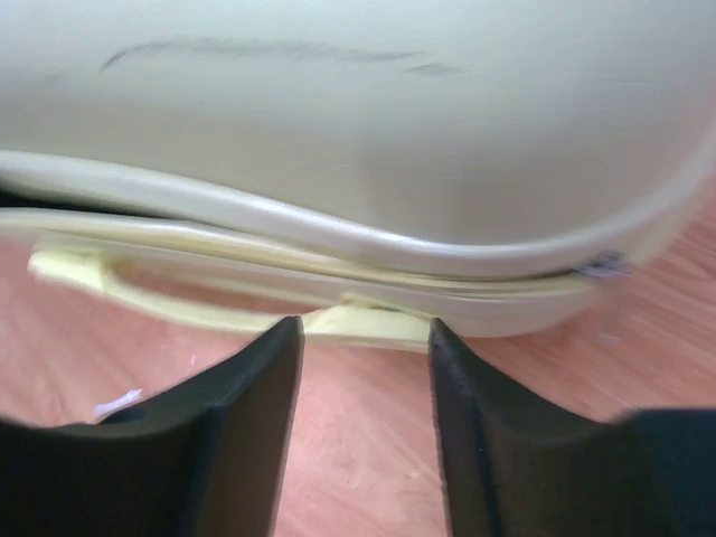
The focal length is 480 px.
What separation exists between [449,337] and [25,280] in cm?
36.9

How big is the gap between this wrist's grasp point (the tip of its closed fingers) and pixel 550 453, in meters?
0.107

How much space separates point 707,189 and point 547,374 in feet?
0.463

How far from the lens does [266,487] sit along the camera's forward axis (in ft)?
0.356

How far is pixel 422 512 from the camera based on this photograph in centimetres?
24.0

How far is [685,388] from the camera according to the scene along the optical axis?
228 millimetres

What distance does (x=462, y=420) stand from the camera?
0.285 feet

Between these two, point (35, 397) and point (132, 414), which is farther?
point (35, 397)

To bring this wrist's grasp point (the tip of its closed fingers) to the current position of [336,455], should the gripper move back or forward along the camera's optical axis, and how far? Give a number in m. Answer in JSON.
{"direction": "forward", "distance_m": 0.113}

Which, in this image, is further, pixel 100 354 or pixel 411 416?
pixel 100 354

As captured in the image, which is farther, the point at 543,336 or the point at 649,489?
the point at 543,336

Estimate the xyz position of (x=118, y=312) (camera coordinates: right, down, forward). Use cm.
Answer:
(-16.4, 3.0, 33.7)

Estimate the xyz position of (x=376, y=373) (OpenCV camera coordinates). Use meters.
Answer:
(0.011, 0.059, 0.273)

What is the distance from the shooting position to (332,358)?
28.3 centimetres

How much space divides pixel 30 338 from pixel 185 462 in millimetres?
352

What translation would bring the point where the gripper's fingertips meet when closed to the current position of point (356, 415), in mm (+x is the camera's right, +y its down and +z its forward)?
(-2, 63, 118)

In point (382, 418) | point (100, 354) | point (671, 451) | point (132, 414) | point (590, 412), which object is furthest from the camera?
point (100, 354)

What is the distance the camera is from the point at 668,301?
0.804 feet

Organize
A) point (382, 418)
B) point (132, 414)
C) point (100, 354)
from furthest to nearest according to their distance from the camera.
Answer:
1. point (100, 354)
2. point (382, 418)
3. point (132, 414)

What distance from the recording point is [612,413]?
0.233 meters

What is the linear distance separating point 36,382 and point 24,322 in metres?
0.050

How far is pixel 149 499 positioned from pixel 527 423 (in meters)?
0.051

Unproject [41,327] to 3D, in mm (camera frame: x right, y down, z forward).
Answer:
(-223, 42, 349)

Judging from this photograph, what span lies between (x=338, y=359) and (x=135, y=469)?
23.2 centimetres

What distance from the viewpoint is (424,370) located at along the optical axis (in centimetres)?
26.7

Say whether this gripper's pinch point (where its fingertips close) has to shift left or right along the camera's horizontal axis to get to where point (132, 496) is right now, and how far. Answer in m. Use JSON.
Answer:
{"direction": "left", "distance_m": 0.027}

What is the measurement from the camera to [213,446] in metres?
0.075
